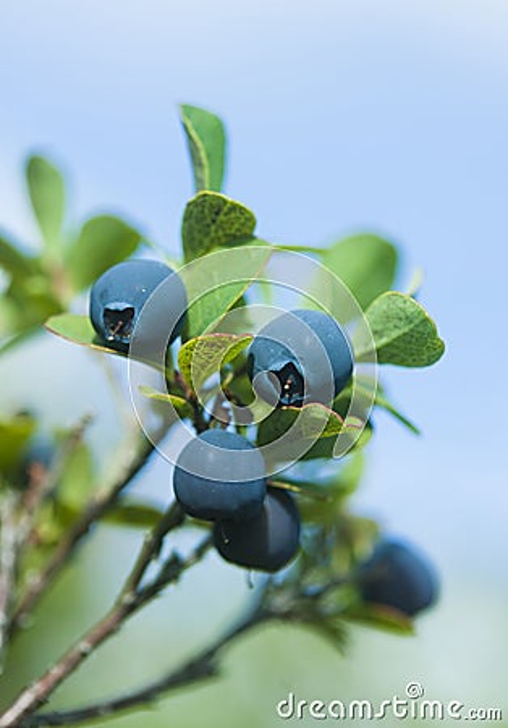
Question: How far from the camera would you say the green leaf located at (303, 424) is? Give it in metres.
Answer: 0.135 m

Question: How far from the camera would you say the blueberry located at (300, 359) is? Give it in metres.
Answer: 0.133 m

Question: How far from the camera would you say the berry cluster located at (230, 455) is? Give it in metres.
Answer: 0.134 m

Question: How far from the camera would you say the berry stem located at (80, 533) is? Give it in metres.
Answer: 0.167 m

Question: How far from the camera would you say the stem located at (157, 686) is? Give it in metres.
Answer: 0.166 m

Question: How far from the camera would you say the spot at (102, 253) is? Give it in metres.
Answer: 0.180 m

